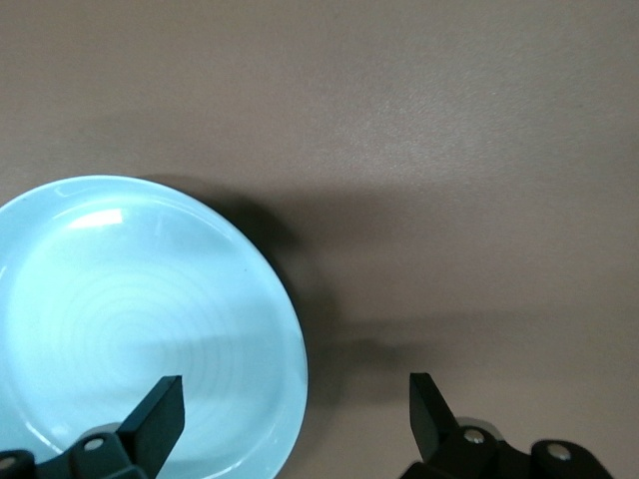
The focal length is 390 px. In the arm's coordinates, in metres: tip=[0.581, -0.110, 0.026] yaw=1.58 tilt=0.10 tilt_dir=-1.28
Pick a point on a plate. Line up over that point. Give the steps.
Plate: pixel (132, 286)
Going straight down, the gripper lands at: (305, 352)
Gap right in the image ~ -0.092 m
Gap up in the image ~ 0.031 m
Image right, in the arm's axes = (cos(yaw), sin(yaw)) = (cos(1.58), sin(1.58)) = (-0.009, 1.000)
Image up, in the arm's axes = (-sin(yaw), cos(yaw)) = (-1.000, -0.009)
Move = gap right * image right + gap up * image up = -0.092 * (-0.009, 1.000) + 0.031 * (-1.000, -0.009) = (-0.030, -0.092) m
New position = tip + move = (0.581, -0.110) + (-0.030, -0.092) = (0.551, -0.202) m
Length of the move = sqrt((-0.030)**2 + (-0.092)**2) = 0.097 m
Already lined up (within 0.02 m)? 0.097 >= 0.02, so no
